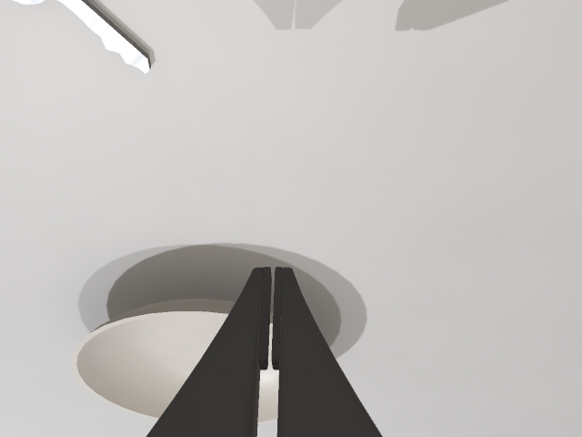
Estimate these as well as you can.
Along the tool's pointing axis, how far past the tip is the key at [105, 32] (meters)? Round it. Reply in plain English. Around 0.07 m to go.
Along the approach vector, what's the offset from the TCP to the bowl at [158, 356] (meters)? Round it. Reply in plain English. 0.06 m ahead.
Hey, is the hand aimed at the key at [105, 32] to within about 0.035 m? no
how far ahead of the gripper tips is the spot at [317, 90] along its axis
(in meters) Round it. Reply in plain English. Roughly 0.07 m.
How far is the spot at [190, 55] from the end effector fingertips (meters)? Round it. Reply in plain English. I'd put it at 0.08 m.
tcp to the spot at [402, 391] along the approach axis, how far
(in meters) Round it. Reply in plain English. Around 0.06 m forward.
